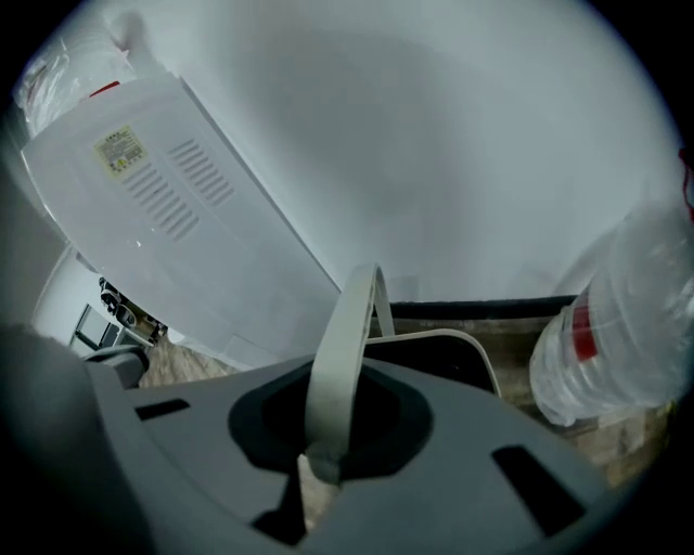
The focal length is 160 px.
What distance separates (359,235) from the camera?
29.6 cm

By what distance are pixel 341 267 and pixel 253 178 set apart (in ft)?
0.863

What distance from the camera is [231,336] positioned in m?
0.232

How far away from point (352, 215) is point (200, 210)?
0.243 meters

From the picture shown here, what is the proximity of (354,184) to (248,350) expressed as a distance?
0.326m

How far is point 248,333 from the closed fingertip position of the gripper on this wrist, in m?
0.226

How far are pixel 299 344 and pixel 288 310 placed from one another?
88 mm

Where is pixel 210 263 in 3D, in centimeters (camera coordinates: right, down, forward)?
(-20.1, -2.0, 21.0)

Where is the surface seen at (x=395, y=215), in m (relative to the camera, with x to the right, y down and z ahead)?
(0.082, -0.097, 0.241)

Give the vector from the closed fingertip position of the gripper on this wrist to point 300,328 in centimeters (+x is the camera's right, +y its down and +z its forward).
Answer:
(-9.1, 6.9, 26.2)

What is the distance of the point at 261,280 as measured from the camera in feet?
0.949

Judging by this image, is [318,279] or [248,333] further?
[318,279]

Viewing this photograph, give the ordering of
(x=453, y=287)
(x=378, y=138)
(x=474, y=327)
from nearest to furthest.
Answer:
(x=378, y=138)
(x=453, y=287)
(x=474, y=327)

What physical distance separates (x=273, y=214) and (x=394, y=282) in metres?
0.302

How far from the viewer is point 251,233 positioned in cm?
26.9

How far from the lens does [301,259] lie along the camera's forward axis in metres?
0.375

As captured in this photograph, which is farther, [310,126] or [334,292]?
[334,292]

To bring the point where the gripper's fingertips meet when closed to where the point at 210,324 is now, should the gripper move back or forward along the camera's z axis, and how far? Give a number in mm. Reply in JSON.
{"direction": "forward", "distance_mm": 99}

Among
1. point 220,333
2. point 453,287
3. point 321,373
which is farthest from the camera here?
point 453,287

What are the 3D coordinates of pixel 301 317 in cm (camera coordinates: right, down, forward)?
(-9.6, 9.4, 37.4)

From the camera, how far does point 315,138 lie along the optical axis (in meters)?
0.179

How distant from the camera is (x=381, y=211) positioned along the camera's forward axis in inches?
9.64

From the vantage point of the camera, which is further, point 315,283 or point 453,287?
point 315,283

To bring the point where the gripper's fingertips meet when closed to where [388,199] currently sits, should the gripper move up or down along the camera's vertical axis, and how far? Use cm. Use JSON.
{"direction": "up", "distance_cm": 16.7}

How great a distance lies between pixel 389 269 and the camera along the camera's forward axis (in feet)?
1.127

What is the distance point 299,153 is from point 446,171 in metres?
0.201

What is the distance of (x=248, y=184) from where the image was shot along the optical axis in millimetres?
254
